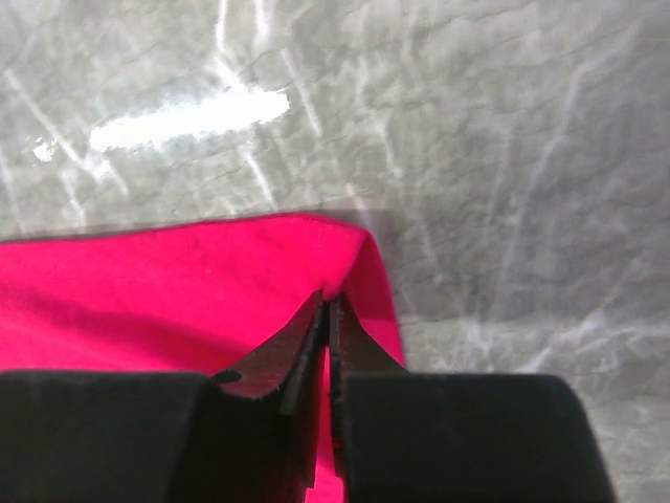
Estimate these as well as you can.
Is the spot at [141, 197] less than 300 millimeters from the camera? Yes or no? Yes.
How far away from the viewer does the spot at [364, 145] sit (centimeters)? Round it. 13
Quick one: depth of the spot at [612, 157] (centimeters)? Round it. 12
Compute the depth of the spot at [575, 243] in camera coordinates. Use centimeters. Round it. 13
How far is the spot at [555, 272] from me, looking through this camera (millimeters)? 133
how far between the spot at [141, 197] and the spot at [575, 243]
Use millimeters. 148
